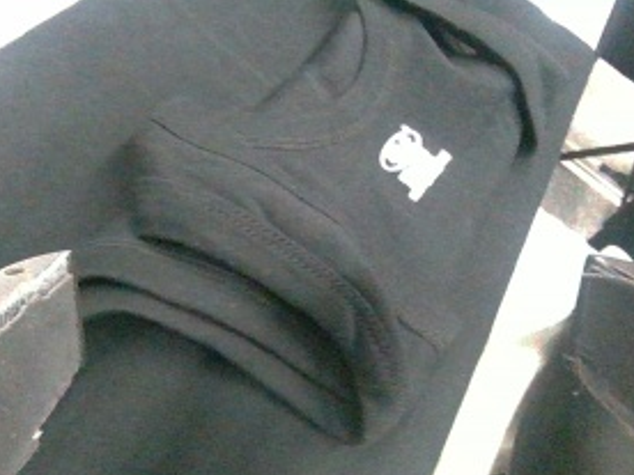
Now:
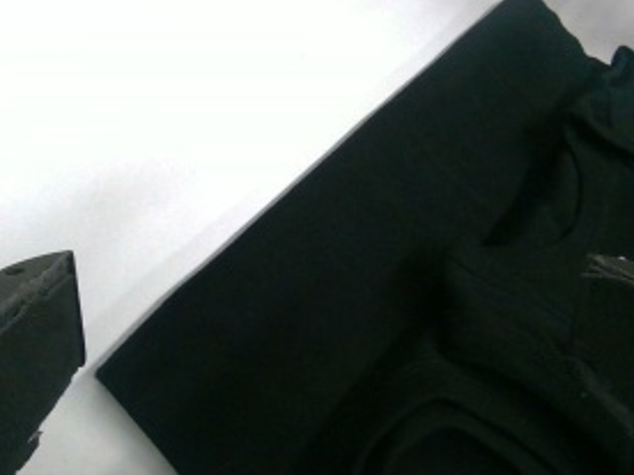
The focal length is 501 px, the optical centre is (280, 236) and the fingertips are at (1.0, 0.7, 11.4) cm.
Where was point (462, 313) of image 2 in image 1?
[150, 179]
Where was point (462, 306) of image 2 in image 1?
[153, 172]
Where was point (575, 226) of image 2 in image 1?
[349, 90]
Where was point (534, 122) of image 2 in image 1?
out of view
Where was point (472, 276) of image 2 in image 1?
[176, 139]
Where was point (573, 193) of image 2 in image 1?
[353, 55]
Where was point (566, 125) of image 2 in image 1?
out of view
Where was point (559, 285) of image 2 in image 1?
[307, 154]
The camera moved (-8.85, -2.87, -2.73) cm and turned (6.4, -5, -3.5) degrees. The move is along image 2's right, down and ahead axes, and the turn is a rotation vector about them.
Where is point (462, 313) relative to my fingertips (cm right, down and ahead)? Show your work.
In image 1: (150, 179)
Lens distortion: small
With the camera's turn undone = (150, 179) rotated by (-6.4, 5, 3.5) degrees = (198, 229)
Parallax in x = 198 − 462 = -264 px
Pixels from centre = 198 − 280 = -82 px
Depth = (focal length × move right − pixels from centre × move ahead) / parallax = (501 × (-8.85) − (-82) × (-2.73)) / (-264) = (-4433.85 − 223.86) / (-264) = -4657.71 / (-264) = 17.6 cm
Right of the camera = (x − centre x) × depth / focal length = (462 − 280) × 17.6 / 501 = 6.4 cm
Down from the camera = (y − centre y) × depth / focal length = (313 − 236) × 17.6 / 501 = 2.7 cm
Offset = (right, down, depth) − fingertips = (6.4, 2.7, 17.6) − (1.0, 0.7, 11.4) = (5.4, 2.0, 6.2) cm
Between the fingers? no
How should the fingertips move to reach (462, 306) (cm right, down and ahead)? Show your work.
In image 1: (153, 172)
Lens distortion: small
With the camera's turn undone = (153, 172) rotated by (-6.4, 5, 3.5) degrees = (202, 223)
Parallax in x = 202 − 462 = -260 px
Pixels from centre = 202 − 280 = -78 px
Depth = (focal length × move right − pixels from centre × move ahead) / parallax = (501 × (-8.85) − (-78) × (-2.73)) / (-260) = (-4433.85 − 212.94) / (-260) = -4646.79 / (-260) = 17.9 cm
Right of the camera = (x − centre x) × depth / focal length = (462 − 280) × 17.9 / 501 = 6.5 cm
Down from the camera = (y − centre y) × depth / focal length = (306 − 236) × 17.9 / 501 = 2.5 cm
Offset = (right, down, depth) − fingertips = (6.5, 2.5, 17.9) − (1.0, 0.7, 11.4) = (5.5, 1.8, 6.5) cm
Between the fingers? no
